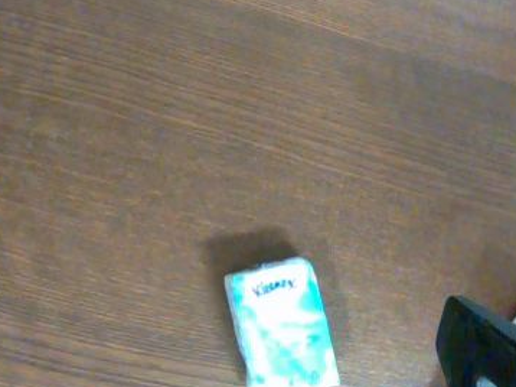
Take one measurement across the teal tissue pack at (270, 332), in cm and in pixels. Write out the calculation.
Real size ≈ 5.4 cm
Edges: (237, 340), (326, 321)
Apparent size = sqrt((326 - 237)^2 + (340 - 321)^2) = 91 px
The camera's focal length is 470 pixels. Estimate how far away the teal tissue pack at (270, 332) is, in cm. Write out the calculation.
Distance = focal length * real size / apparent size = 470 * 5.4 / 91 = 27.9 cm
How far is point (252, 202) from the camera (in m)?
0.317
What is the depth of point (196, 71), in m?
0.332
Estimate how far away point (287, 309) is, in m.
0.278
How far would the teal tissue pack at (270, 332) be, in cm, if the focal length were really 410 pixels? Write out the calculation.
Distance = focal length * real size / apparent size = 410 * 5.4 / 91 = 24.3 cm
